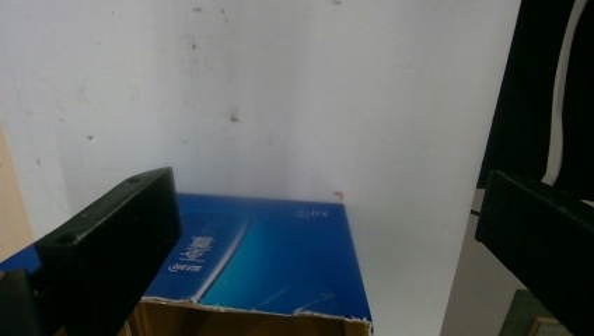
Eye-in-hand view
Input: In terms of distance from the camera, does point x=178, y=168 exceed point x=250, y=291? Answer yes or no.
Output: Yes
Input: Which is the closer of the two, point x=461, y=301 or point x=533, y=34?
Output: Weighing point x=461, y=301 against point x=533, y=34 for camera distance, the nearer is point x=533, y=34.
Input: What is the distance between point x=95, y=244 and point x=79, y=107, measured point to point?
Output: Between point x=95, y=244 and point x=79, y=107, the distance is 31.4 centimetres.
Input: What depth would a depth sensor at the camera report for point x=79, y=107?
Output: Point x=79, y=107 appears at a camera distance of 30.5 centimetres.
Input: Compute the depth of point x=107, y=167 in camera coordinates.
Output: Point x=107, y=167 sits 32.5 centimetres from the camera.
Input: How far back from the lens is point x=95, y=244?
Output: Measured from the camera, point x=95, y=244 is 6.1 centimetres away.
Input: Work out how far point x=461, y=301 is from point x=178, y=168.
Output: Point x=461, y=301 and point x=178, y=168 are 124.6 centimetres apart.
